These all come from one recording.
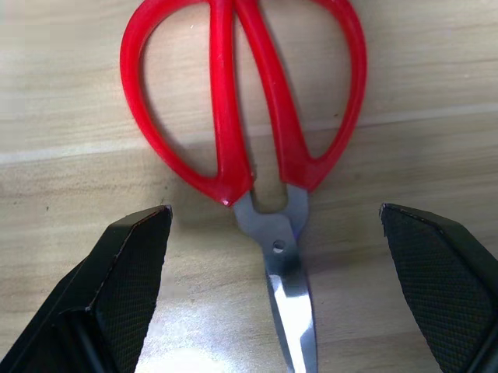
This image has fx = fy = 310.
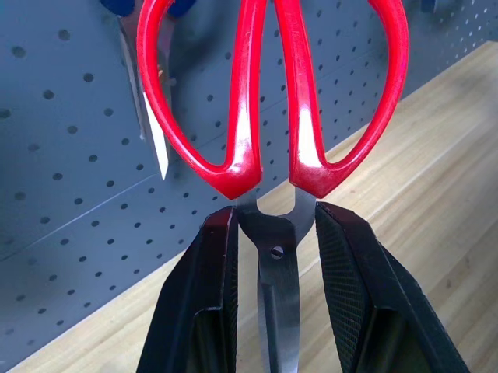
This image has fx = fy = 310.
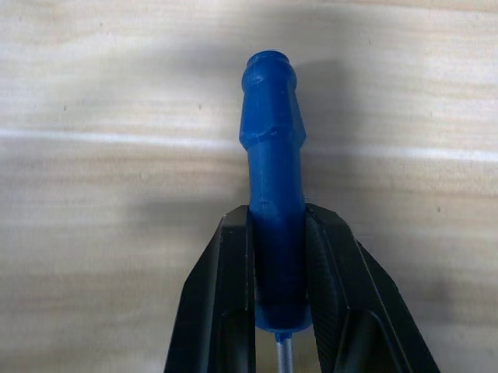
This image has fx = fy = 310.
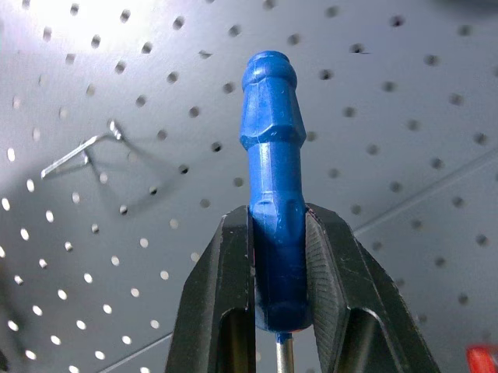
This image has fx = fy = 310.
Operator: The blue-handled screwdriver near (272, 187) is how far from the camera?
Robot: 93 mm.
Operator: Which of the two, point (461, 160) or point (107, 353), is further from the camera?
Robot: Point (107, 353).
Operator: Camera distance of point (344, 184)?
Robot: 204 mm.
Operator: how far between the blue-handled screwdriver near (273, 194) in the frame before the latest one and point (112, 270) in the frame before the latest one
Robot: 63 mm.
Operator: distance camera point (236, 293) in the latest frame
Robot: 62 mm.
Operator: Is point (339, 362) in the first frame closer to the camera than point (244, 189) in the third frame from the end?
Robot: No.
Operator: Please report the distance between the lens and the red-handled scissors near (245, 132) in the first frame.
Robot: 122 mm.
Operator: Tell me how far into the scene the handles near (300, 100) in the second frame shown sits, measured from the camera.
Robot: 88 mm.
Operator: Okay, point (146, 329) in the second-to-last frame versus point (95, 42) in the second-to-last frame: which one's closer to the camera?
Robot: Point (146, 329) in the second-to-last frame.
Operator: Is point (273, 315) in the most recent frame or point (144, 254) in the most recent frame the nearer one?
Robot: Point (273, 315) in the most recent frame.
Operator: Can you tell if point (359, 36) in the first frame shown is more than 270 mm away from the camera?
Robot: No.
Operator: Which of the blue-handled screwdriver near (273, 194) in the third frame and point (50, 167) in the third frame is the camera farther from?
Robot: Point (50, 167) in the third frame.
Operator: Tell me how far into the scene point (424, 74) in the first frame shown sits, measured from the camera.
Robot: 124 mm.
